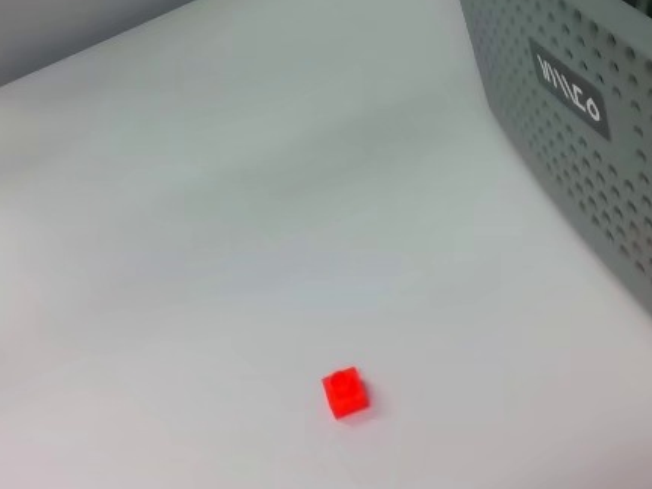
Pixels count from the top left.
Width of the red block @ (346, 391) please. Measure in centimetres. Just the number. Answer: 1.8
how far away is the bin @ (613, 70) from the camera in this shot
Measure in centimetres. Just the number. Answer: 29.9
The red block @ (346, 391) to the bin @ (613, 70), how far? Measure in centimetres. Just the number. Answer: 17.8
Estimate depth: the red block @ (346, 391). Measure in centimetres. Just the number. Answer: 38.9
